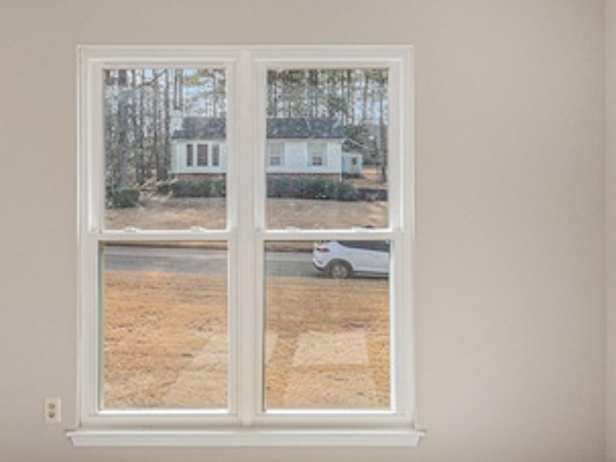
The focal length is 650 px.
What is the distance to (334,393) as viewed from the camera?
3.30 metres

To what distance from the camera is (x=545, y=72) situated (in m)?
3.23

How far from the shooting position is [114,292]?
3177 mm

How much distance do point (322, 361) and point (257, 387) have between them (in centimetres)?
35

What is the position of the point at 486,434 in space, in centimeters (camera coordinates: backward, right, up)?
(-330, 84, -97)

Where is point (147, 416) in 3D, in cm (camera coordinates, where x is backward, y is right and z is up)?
(-316, -80, -91)

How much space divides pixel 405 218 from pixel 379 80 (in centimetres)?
70

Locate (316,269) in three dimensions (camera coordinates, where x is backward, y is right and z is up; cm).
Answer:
(-328, 3, -19)

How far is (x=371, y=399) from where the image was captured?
332 centimetres

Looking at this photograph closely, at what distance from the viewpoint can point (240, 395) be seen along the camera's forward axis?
3.19 meters

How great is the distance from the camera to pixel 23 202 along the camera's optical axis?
9.84 ft

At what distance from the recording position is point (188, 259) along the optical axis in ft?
10.5

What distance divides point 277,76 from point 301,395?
159 centimetres

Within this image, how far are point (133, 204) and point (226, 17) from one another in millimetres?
1026

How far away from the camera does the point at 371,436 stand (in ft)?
10.6

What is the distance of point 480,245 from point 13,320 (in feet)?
7.50

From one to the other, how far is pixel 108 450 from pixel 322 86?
6.76ft

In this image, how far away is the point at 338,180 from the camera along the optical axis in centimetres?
329
